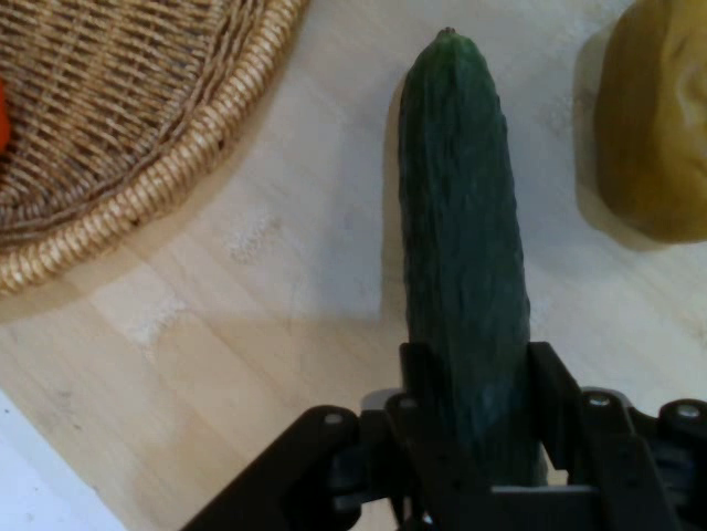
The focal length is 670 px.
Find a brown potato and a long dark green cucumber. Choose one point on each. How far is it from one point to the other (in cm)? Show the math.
Brown potato: pixel (654, 123), depth: about 20.7 cm
Long dark green cucumber: pixel (464, 254), depth: about 17.6 cm
Difference in the image plane: about 7.5 cm
Depth difference = 20.7 - 17.6 = 3.1 cm
Straight-line distance = sqrt(difference in the image plane^2 + depth difference^2) = sqrt(7.5^2 + 3.1^2) = 8.1 cm
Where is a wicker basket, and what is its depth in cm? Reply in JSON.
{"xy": [134, 123], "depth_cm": 25.9}
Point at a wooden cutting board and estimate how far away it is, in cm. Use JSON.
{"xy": [255, 366], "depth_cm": 24.1}
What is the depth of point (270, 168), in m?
0.26
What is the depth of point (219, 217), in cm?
25.4
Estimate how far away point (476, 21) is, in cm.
27.0
